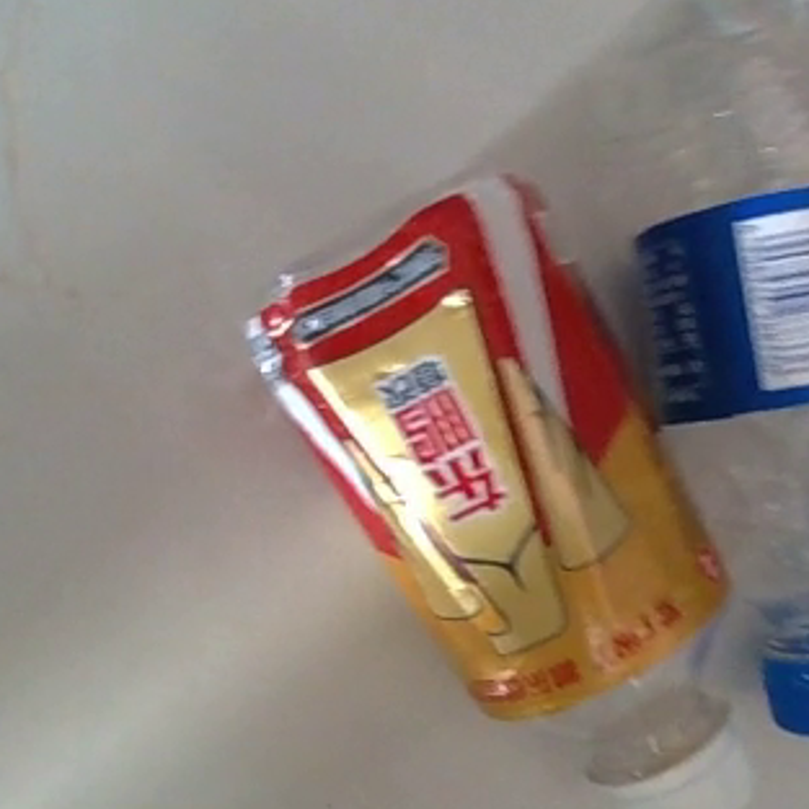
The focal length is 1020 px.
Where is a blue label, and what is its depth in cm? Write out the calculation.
Pixel: (781, 295)
Edges: (766, 196), (795, 403)
Size in pixels = √((795 − 766)² + (403 − 196)²) = 209 px
Actual size ≈ 4.0 cm
Depth = focal length × actual size ÷ size in pixels = 1020 × 4.0 ÷ 209 = 19.5 cm
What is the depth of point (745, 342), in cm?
19.6
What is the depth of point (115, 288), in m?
0.218
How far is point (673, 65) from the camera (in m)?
0.212
